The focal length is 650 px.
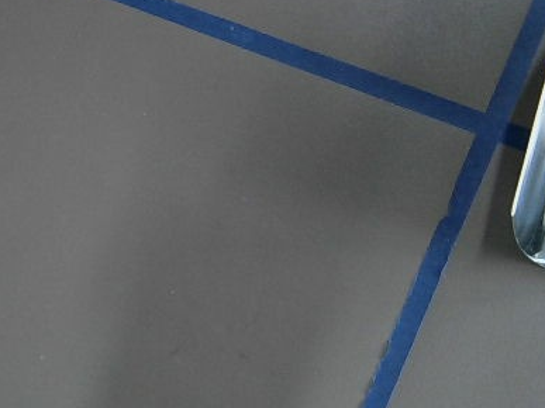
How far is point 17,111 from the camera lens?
31.6 cm

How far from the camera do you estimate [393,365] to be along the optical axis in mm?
298

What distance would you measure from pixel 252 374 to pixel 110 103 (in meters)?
0.146

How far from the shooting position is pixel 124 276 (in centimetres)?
30.8

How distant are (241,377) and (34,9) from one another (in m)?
0.207

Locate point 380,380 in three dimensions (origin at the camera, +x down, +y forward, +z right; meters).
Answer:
(0.080, 0.298, 0.049)

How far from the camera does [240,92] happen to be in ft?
1.011

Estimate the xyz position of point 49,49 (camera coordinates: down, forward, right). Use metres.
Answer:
(-0.077, 0.316, -0.110)

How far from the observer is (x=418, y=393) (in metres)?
0.297

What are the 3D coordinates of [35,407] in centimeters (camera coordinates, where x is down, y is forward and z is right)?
(9.9, 30.9, -11.5)

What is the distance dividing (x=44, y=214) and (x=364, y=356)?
16.6 cm

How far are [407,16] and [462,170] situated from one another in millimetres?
75

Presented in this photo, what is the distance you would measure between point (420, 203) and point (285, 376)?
10.0 cm

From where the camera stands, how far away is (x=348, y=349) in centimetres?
30.0

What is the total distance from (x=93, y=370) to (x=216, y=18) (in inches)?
7.04

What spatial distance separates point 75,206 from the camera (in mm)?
311

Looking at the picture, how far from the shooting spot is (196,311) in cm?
30.5

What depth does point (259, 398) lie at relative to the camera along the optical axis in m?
0.302
